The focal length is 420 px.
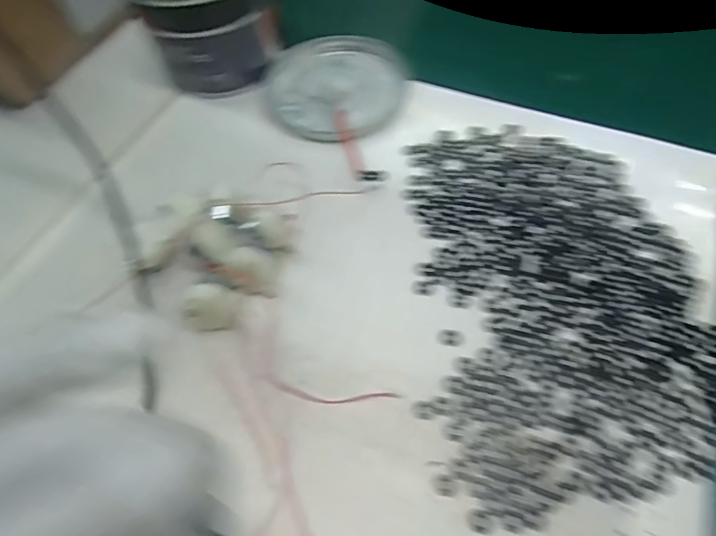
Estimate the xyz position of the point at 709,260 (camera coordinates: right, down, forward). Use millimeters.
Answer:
(240, -5, 288)

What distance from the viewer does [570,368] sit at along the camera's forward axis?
0.852ft

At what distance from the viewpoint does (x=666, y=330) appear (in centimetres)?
26.9

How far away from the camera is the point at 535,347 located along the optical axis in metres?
0.268

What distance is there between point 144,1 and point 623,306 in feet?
1.447

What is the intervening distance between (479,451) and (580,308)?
117mm

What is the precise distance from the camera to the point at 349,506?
0.228m

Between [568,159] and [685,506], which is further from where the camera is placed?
[568,159]

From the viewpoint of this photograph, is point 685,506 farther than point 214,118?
No

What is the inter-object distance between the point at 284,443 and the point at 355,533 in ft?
0.198

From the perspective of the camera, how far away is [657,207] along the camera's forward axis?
0.314 meters

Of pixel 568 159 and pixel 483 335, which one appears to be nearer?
pixel 483 335

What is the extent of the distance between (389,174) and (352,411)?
0.188m

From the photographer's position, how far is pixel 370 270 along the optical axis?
0.991 ft

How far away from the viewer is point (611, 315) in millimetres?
275

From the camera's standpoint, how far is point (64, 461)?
0.087 m

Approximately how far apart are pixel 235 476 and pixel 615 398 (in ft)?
0.741

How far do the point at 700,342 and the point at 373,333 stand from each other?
0.667 ft

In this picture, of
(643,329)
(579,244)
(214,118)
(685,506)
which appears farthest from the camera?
(214,118)

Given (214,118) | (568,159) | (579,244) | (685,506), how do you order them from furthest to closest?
(214,118) > (568,159) > (579,244) > (685,506)

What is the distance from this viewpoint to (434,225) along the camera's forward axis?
1.048 ft

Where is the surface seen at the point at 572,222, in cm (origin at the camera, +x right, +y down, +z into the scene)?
(15.8, -3.3, 31.2)

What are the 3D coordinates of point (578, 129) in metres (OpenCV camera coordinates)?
(0.185, -0.116, 0.353)
